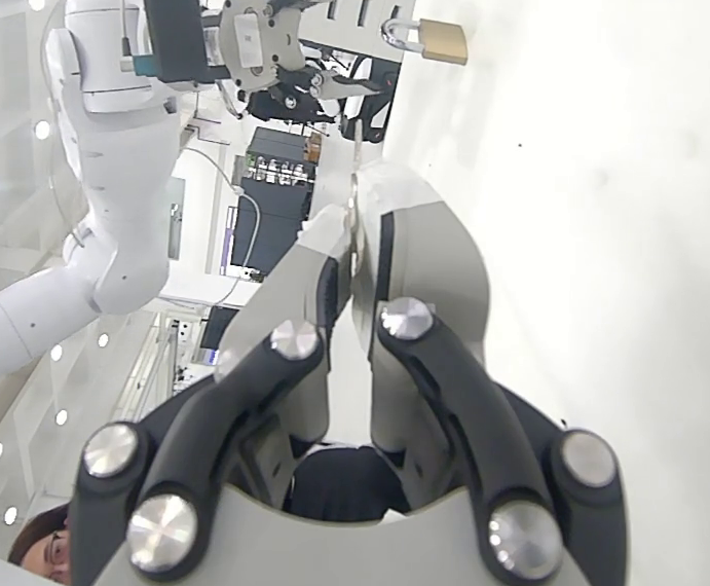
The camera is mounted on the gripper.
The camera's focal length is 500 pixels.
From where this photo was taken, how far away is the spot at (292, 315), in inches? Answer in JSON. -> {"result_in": 3.9}
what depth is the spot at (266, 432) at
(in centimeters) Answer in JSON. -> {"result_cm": 9.0}
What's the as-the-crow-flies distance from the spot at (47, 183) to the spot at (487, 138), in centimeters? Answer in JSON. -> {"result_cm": 611.9}
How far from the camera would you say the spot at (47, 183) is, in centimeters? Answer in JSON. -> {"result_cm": 519.0}
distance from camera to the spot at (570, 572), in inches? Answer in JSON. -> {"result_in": 2.7}
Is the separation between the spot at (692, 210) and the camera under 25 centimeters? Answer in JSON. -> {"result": true}
